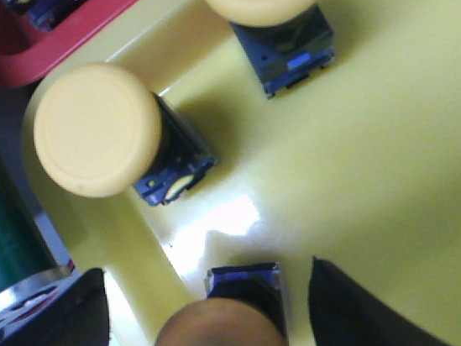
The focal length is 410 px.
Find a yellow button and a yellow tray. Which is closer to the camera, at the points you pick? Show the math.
Yellow button: pixel (98, 117), depth ≈ 11.6 cm
Yellow tray: pixel (348, 170), depth ≈ 17.1 cm
Compare the depths: 11.6 < 17.1
Closer: yellow button
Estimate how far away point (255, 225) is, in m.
0.179
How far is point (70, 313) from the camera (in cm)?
8.8
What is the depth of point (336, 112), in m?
0.173
